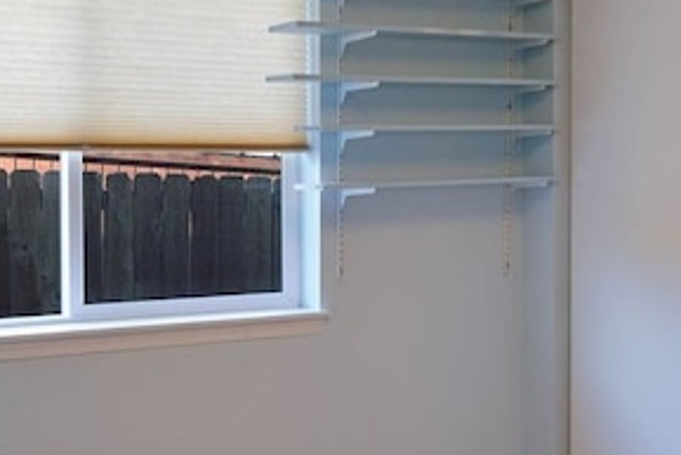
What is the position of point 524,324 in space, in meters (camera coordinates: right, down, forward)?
(0.68, 0.36, 4.61)

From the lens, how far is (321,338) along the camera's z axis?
420 cm

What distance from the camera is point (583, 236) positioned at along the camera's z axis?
14.3ft

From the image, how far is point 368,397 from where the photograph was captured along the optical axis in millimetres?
4305

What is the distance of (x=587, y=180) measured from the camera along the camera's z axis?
4323 mm

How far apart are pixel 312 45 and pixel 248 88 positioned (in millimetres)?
282

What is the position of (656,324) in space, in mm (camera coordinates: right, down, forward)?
(1040, 318, 4061)

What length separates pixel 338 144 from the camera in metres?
4.20

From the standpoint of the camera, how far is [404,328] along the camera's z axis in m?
4.37

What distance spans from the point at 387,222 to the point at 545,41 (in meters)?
0.86

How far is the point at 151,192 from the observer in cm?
406

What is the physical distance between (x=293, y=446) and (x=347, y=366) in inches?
12.8

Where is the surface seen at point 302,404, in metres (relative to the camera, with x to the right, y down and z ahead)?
(-0.12, 0.59, 4.17)

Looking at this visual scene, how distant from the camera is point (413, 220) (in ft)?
14.3

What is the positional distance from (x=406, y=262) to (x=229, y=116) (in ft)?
2.69

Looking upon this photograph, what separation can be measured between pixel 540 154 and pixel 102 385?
1.75m

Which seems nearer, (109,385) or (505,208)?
(109,385)

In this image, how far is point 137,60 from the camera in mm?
3897

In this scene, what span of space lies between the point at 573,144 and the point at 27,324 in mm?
1952
